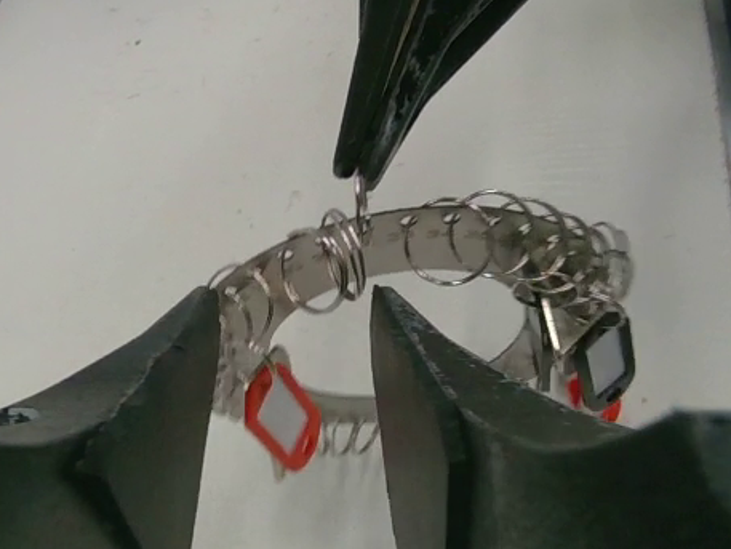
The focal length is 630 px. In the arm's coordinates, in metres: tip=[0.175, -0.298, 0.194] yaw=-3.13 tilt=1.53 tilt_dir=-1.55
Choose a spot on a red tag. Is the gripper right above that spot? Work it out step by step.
Red tag: pixel (283, 416)
Spot straight below the gripper: (441, 486)
Gap right in the picture: about -0.022 m
Gap up in the picture: about -0.010 m (measured parallel to the ground, though from here the point appears above the landing spot)
Picture right, in the arm's axes = (cos(yaw), sin(yaw)) = (cos(-3.13), sin(-3.13)) = (-1.000, -0.012)
Picture up, in the arm's axes = (-sin(yaw), cos(yaw)) = (0.012, -1.000)
Move = gap right * picture right + gap up * picture up = -0.022 * (-1.000, -0.012) + (-0.010) * (0.012, -1.000) = (0.022, 0.010) m
New position = tip + move = (0.175, -0.298) + (0.022, 0.010) = (0.197, -0.288) m
Length of the move = sqrt(0.022^2 + 0.010^2) = 0.024 m
Lined up (within 0.02 m)? 0.024 >= 0.02, so no
